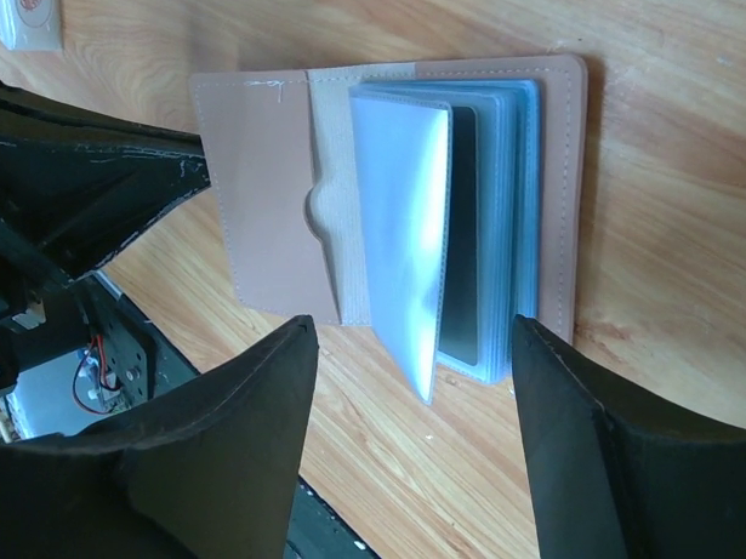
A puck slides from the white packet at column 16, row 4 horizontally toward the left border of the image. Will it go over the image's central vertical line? no
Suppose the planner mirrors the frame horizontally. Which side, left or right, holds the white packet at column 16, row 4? right
